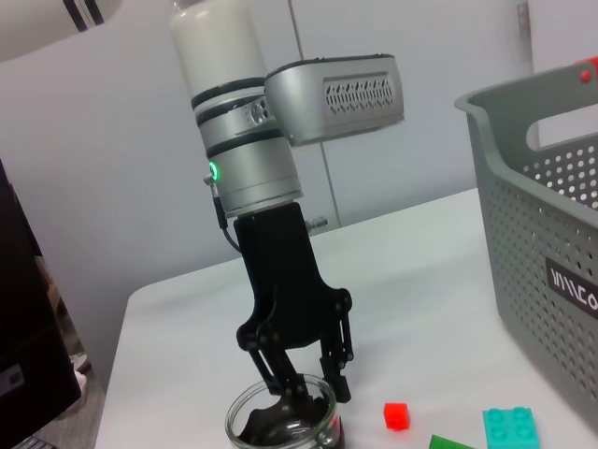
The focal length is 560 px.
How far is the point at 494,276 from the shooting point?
466 millimetres

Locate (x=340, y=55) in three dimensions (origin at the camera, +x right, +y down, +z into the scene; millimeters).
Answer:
(47, -224, 741)

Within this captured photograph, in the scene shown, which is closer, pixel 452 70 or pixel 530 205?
pixel 530 205

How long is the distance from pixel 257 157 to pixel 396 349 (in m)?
0.222

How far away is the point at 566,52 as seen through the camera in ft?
2.386

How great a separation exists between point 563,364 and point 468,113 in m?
0.181

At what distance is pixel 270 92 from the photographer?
34.8 cm

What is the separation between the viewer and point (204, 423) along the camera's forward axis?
467mm

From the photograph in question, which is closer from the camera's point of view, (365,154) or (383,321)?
(383,321)

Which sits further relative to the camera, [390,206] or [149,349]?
[390,206]

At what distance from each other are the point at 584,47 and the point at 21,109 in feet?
2.305

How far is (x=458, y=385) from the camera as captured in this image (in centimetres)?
43.4

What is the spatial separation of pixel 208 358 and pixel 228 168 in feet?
0.806

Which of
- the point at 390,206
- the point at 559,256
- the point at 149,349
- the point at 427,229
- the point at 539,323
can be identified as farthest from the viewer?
the point at 390,206

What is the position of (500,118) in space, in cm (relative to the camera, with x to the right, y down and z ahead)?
(16.2, -9.0, 47.1)

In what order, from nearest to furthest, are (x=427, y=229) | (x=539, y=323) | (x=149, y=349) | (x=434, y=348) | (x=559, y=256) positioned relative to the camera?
(x=559, y=256) < (x=539, y=323) < (x=434, y=348) < (x=149, y=349) < (x=427, y=229)

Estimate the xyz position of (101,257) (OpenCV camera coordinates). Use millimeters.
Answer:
(-276, 42, 775)

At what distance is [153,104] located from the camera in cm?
72.3

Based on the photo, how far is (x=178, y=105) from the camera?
729 mm

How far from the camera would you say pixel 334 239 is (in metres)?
0.756

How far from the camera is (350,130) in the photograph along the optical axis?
1.157 feet

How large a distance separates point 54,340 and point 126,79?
337 millimetres
